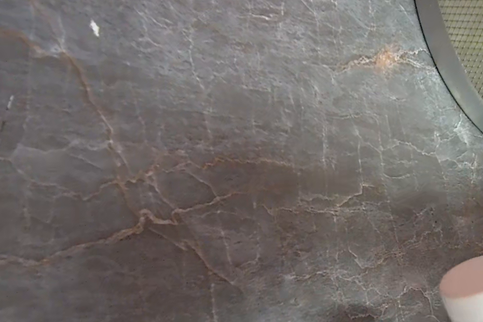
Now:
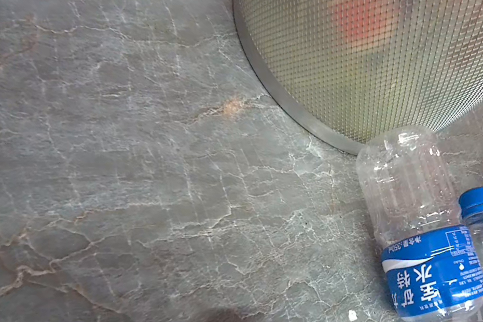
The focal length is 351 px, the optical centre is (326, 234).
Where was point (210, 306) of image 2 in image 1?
[322, 297]
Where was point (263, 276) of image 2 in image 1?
[381, 274]
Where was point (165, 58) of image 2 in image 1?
out of view
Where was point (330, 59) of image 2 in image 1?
out of view
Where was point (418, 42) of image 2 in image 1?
out of view
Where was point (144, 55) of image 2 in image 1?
out of view
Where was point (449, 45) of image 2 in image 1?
out of view
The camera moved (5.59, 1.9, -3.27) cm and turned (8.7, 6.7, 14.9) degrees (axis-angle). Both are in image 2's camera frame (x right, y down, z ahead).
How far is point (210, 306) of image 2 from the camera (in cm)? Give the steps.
Same point in image 1: (322, 297)
Lens distortion: small, but non-square pixels can throw off triangulation
Depth by eye ≈ 20.1 cm
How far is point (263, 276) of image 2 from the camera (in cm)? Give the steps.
Same point in image 1: (381, 274)
Lens distortion: small
With the camera's turn undone = (381, 274) rotated by (-8.7, -6.7, -14.9) degrees = (356, 317)
Parallax in x = 356 - 263 = 93 px
Pixels from centre = 356 - 326 = 30 px
Depth = (focal length · move right - pixels from centre · move ahead) / parallax = (351 · 5.59 - 30 · (-3.27)) / 93 = (1962.09 - (-98.1)) / 93 = 2060.19 / 93 = 22.2 cm
